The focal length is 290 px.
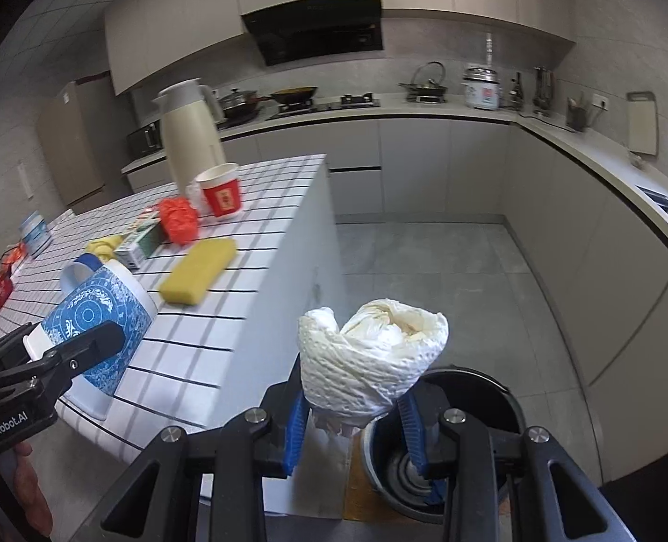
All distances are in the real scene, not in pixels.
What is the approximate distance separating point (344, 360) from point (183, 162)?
575mm

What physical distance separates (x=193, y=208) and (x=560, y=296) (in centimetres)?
145.7

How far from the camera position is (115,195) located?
180.5cm

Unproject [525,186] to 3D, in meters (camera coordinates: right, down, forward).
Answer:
(1.071, -0.500, 1.311)

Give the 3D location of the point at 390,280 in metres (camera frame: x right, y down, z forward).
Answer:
(0.300, 0.049, 1.501)

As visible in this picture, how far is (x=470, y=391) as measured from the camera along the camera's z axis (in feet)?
1.252

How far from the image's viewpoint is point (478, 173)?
1553 mm

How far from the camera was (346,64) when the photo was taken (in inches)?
65.48

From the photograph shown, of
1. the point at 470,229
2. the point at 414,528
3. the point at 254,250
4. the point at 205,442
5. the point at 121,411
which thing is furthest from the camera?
the point at 470,229

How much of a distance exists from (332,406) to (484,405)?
402 mm

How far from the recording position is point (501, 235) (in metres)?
1.672

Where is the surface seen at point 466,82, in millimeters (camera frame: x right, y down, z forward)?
(771, -1163, 1320)

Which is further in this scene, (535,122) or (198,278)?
(535,122)

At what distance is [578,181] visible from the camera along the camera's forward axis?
81.3 cm

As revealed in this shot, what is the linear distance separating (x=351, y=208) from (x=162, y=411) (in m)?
1.795

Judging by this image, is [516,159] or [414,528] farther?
[516,159]

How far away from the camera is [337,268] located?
30.24 inches

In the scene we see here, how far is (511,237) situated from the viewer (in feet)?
5.396

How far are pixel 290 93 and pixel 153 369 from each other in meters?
1.849

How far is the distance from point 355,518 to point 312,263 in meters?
0.512

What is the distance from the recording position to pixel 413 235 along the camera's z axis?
5.851 feet

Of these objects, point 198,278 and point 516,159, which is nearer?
point 198,278

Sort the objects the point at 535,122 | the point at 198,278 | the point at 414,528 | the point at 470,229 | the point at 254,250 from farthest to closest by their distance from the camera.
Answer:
the point at 470,229 > the point at 535,122 > the point at 414,528 > the point at 254,250 > the point at 198,278
